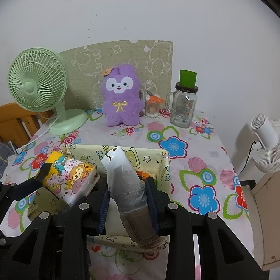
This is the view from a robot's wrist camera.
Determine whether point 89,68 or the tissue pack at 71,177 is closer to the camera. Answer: the tissue pack at 71,177
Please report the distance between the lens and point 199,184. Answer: around 269 mm
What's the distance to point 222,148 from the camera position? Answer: around 360 mm
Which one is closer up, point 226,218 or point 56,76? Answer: point 226,218
